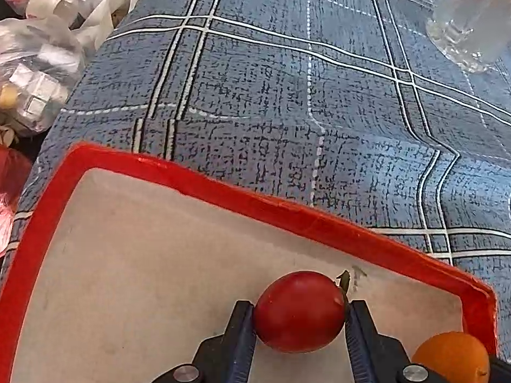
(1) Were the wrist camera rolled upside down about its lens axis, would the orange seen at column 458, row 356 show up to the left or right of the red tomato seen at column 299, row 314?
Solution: left
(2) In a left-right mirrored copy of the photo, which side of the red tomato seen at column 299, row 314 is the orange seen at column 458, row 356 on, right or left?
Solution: left
